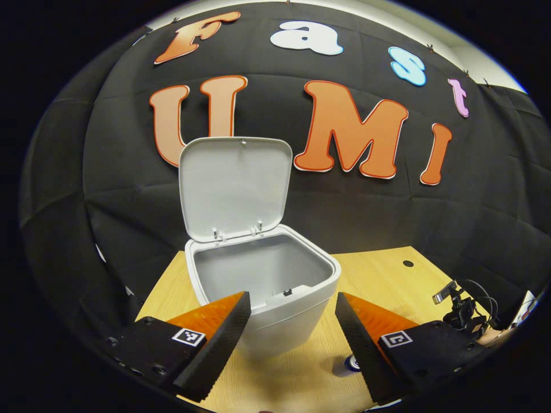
- distance camera to pixel (220, 233): 34.7 cm
- pixel (341, 206) distance from pixel (192, 141): 53.4 cm
- pixel (341, 206) depth (from camera): 61.9 cm
- depth at pixel (229, 207): 33.3 cm
- pixel (370, 128) distance to camera: 47.5 cm
- pixel (293, 104) vs pixel (361, 261) nearer camera: Pixel (293, 104)
